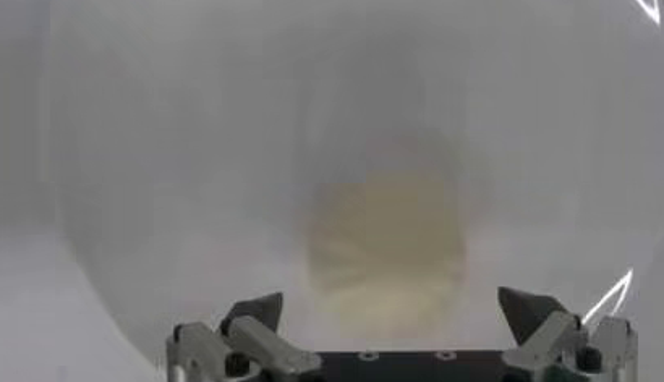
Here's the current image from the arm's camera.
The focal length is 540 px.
Prompt: How far from the point at (347, 361) is the point at (51, 178)? Report lengths in m. Just the number.
Response: 0.146

Prompt: What's the depth to the point at (525, 170)? Report lengths in m. Just the number.
Response: 0.285

Prompt: When you look at this photo, can you tell me which of the two, the point at (400, 256) or the point at (347, 361), is positioned farther away from the camera that took it?
Response: point at (400, 256)

Prompt: Can you tell how far the point at (543, 149) is from the camera? Report lengths in m. Just the number.
Response: 0.286

Prompt: Find the real distance, not the image one, between the point at (400, 256) and the point at (441, 78). Report lengths in m. Just the number.
Response: 0.094

Prompt: Which sits closer to the camera, the point at (51, 178) or the point at (441, 78), in this frame?
Response: point at (51, 178)

Prompt: Give an estimate of the distance between the point at (200, 259) and the point at (543, 149). Report lengths in m. Just the number.
Response: 0.188

Prompt: Looking at this photo, what's the depth of the point at (200, 259)? Report lengths in m. Just the number.
Response: 0.254

